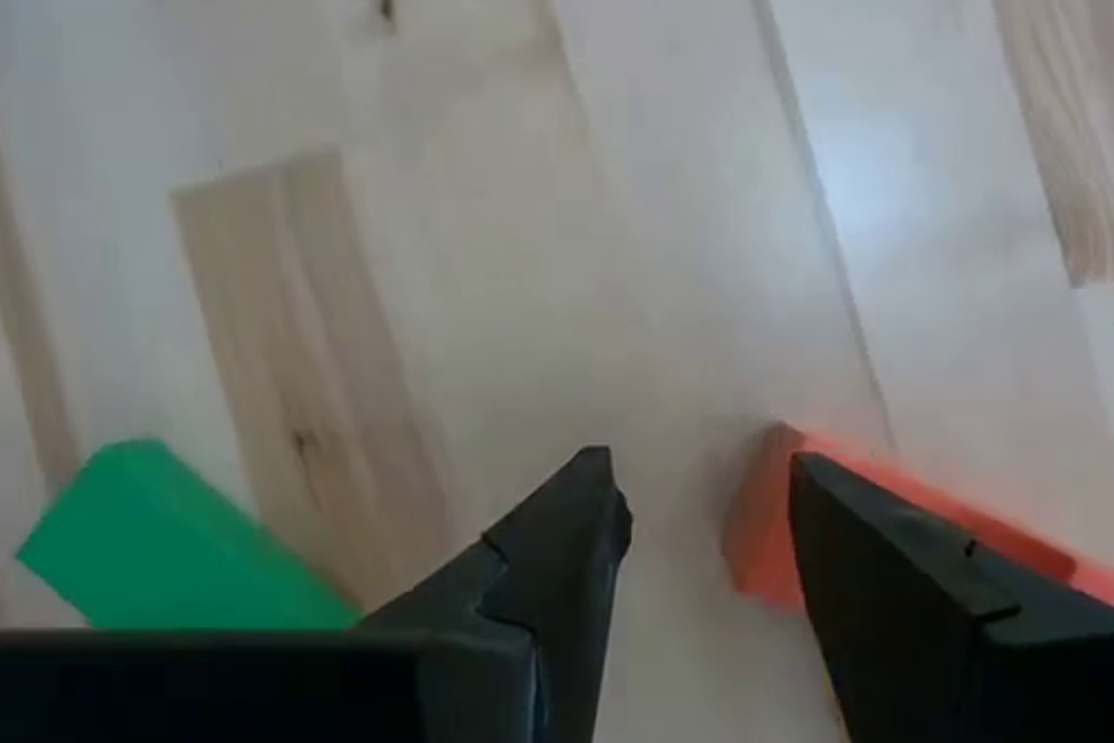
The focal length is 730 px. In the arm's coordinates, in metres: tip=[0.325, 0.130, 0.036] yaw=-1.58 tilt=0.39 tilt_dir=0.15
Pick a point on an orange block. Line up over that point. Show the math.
Orange block: at (757, 543)
Going straight down, the gripper lands at: (703, 452)
Gap right in the image: about 0.011 m
Gap up in the image: about -0.018 m
Image right, in the arm's axes = (cos(yaw), sin(yaw)) = (cos(-1.58), sin(-1.58)) = (-0.009, -1.000)
Image up, in the arm's axes = (-sin(yaw), cos(yaw)) = (1.000, -0.009)
Move = gap right * image right + gap up * image up = 0.011 * (-0.009, -1.000) + (-0.018) * (1.000, -0.009) = (-0.018, -0.011) m
New position = tip + move = (0.325, 0.130) + (-0.018, -0.011) = (0.307, 0.119) m
Length of the move = sqrt((-0.018)^2 + (-0.011)^2) = 0.021 m
Already lined up (within 0.02 m)? 0.021 >= 0.02, so no
